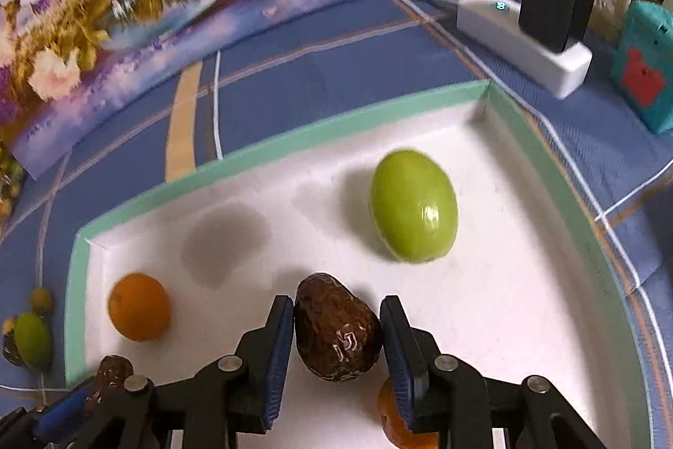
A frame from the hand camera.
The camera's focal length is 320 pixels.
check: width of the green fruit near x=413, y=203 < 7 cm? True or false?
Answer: True.
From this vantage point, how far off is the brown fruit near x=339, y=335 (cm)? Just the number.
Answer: 10.0
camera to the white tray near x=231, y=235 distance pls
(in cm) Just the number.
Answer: 17.2
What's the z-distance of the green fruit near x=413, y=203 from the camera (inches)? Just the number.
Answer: 4.7
